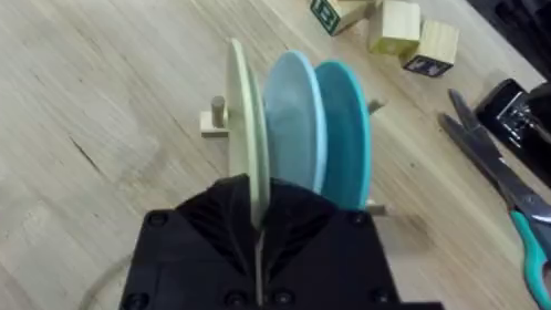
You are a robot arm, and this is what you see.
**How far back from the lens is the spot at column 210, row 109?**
30.7 cm.

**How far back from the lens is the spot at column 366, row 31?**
33.6 cm.

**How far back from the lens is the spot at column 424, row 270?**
31.1 cm.

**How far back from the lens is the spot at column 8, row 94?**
28.9 cm.

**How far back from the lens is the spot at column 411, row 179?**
32.1 cm.

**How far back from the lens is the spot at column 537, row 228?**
31.2 cm.

